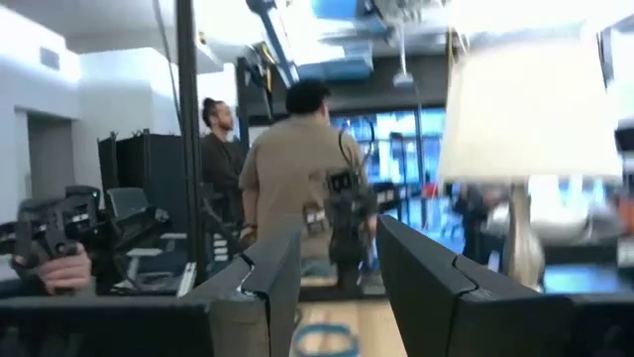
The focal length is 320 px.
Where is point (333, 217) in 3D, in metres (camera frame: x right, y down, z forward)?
(0.033, 0.075, 0.599)

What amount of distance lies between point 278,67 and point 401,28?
5.207 feet

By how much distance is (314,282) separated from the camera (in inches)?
32.99

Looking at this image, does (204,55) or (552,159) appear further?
(204,55)

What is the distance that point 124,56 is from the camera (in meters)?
4.13

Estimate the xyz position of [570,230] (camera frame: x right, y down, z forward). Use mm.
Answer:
(953, 201, 1193)

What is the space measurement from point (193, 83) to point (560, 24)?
3952 mm

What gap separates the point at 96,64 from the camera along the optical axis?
13.587 feet

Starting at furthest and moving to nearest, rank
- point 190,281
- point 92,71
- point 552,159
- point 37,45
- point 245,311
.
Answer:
point 92,71
point 37,45
point 190,281
point 552,159
point 245,311

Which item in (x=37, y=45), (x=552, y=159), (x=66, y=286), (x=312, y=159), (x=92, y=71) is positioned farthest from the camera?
(x=92, y=71)

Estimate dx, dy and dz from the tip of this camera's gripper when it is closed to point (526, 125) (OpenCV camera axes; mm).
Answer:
(294, -93, 353)

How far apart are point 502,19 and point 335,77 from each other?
77.86 inches

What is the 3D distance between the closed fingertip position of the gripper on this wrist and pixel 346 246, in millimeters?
655

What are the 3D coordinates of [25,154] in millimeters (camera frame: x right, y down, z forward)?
(-3137, -243, 3452)

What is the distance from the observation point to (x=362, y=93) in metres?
4.24

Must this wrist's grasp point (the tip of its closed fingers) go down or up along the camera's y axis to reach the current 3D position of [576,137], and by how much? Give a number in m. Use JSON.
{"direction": "up", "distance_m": 0.072}

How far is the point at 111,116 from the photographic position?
408.5 centimetres

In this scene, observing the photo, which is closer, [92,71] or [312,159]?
[312,159]

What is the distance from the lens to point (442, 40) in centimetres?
413.0

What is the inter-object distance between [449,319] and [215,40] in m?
4.43

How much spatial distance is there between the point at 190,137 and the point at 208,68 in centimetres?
405.0

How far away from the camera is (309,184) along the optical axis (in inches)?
41.34

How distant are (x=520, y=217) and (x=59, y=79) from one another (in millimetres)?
5051

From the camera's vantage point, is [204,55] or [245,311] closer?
[245,311]

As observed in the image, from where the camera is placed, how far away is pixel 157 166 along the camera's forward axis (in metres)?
2.81

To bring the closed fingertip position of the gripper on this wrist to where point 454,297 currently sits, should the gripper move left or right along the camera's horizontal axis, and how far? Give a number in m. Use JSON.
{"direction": "right", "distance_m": 0.017}

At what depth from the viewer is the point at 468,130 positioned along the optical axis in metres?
0.50
